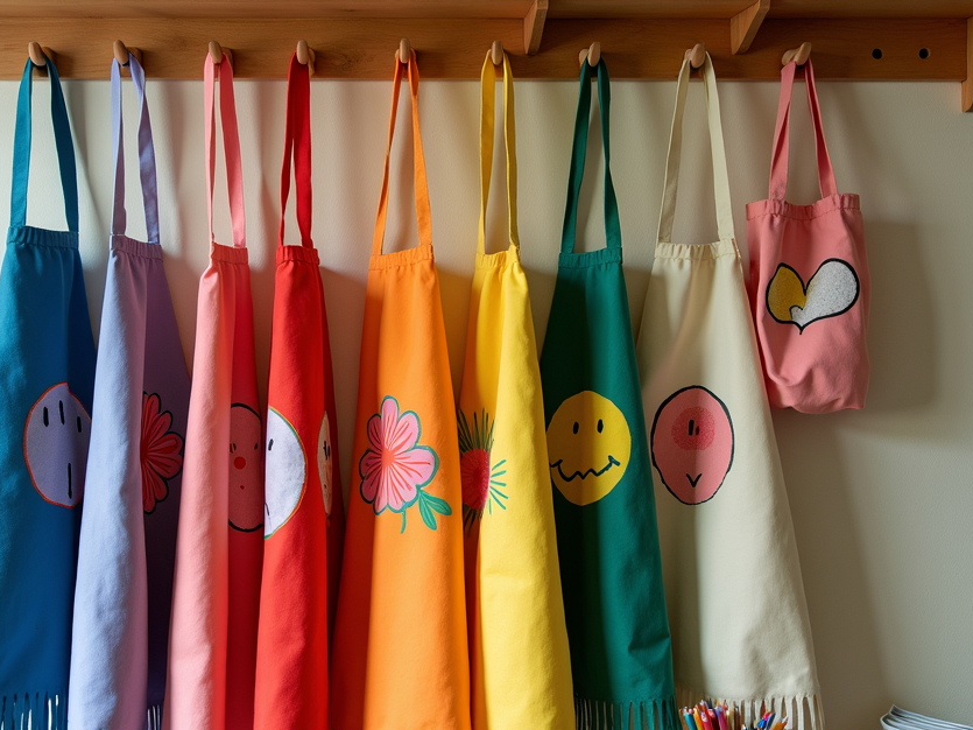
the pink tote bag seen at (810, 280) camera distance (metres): 1.645
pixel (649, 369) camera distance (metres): 1.646
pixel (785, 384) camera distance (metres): 1.619
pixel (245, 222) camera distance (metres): 1.674
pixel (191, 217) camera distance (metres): 1.699
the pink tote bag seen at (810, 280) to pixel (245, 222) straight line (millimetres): 678
